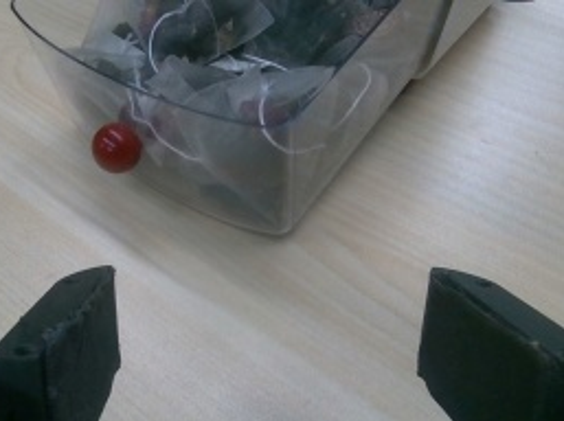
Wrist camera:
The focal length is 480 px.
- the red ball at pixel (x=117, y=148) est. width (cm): 1.6
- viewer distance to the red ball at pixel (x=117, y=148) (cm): 16.2
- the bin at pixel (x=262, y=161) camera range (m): 0.143
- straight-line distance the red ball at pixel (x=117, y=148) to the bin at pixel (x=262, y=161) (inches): 2.1
